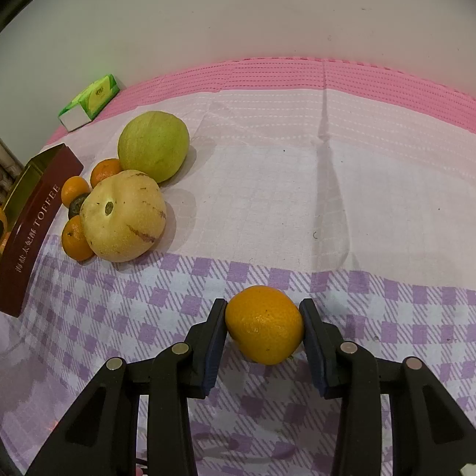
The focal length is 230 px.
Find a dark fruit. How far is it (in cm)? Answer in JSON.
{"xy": [75, 206], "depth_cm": 16.1}
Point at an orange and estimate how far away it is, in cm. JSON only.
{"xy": [263, 320], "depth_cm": 9.4}
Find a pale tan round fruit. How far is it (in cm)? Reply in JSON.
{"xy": [124, 211], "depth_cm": 11.8}
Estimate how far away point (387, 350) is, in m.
0.10
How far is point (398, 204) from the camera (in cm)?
14.8
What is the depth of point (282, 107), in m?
0.22
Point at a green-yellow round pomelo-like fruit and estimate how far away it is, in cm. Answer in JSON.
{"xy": [153, 145], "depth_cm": 14.6}
